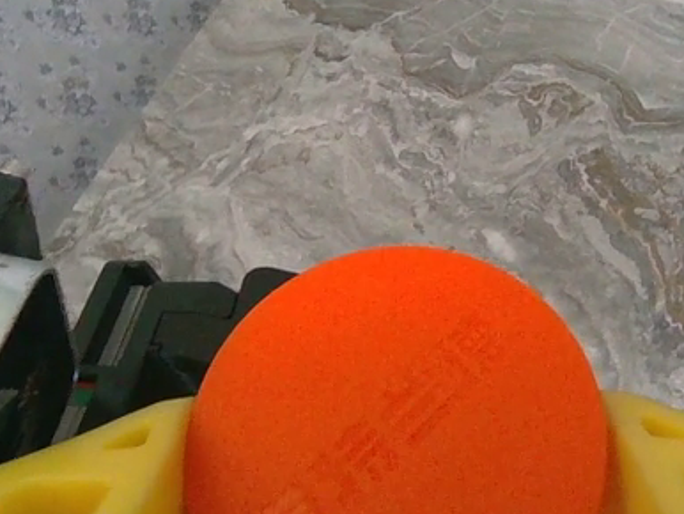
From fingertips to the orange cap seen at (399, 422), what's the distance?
18 mm

